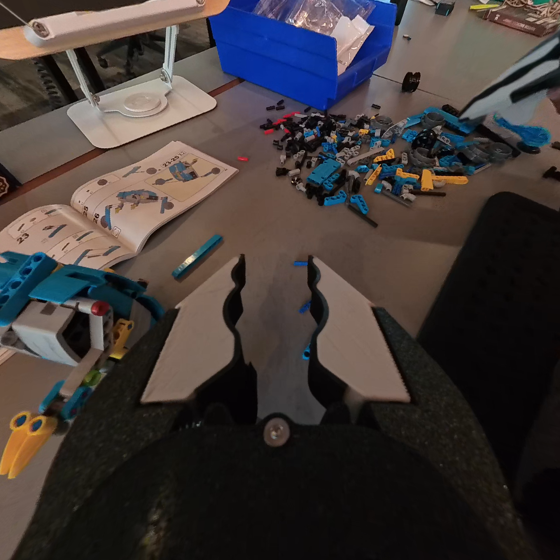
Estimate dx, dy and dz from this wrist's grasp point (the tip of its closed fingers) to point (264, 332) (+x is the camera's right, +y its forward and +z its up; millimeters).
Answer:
(-15, 78, -66)

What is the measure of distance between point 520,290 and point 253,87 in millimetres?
553

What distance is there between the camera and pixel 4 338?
0.116m

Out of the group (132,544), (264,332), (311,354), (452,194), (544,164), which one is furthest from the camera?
(544,164)

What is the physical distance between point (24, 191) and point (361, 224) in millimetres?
456

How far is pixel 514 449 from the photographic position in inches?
6.72

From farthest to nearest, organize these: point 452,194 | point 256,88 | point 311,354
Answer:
point 256,88 → point 452,194 → point 311,354

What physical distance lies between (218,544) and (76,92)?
8.531 ft

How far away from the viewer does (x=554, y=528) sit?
0.148 m

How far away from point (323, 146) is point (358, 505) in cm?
42.6

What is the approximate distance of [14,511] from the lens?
0.541ft

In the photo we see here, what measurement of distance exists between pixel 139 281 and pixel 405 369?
18.1cm

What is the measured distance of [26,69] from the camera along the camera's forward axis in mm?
1941

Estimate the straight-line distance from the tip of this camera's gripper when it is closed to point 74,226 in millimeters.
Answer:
267

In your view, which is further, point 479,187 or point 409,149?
point 409,149

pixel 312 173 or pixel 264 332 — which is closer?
pixel 264 332

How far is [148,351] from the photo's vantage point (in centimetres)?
7.4

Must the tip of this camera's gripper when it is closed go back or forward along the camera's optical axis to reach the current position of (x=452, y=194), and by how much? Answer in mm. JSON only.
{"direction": "forward", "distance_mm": 179}

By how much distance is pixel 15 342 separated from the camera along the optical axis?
12.0 cm

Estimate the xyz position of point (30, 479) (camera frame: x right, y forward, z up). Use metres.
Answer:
(-0.184, 0.174, -0.147)

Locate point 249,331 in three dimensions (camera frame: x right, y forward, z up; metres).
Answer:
(-0.030, 0.231, -0.051)

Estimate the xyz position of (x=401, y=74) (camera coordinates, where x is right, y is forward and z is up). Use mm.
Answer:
(268, 517, 451)

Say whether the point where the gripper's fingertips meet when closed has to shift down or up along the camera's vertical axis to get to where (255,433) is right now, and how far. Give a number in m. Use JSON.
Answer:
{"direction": "down", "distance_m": 0.048}

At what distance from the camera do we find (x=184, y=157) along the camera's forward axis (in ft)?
1.175

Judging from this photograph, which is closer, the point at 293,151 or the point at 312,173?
the point at 312,173

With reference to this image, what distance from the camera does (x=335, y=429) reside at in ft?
0.170

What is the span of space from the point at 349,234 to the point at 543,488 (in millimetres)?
256
